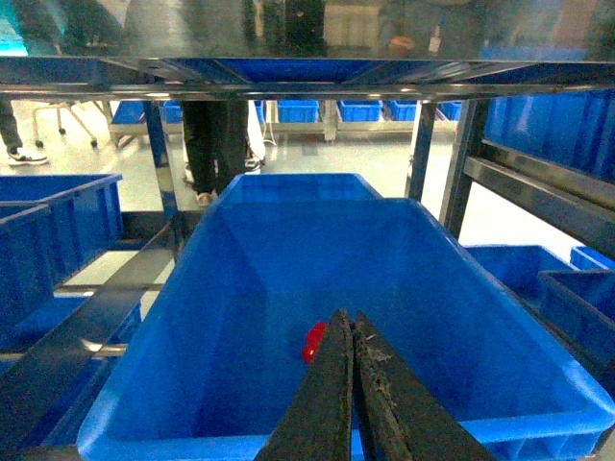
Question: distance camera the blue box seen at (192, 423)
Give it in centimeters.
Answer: 39.8 centimeters

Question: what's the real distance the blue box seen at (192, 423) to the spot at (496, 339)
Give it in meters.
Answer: 0.312 meters

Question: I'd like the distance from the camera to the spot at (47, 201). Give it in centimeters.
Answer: 69.2 centimeters

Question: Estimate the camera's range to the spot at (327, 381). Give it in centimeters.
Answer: 7.3 centimeters

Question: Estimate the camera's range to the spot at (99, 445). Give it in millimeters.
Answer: 218 millimeters

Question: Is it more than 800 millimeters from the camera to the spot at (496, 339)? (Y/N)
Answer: N

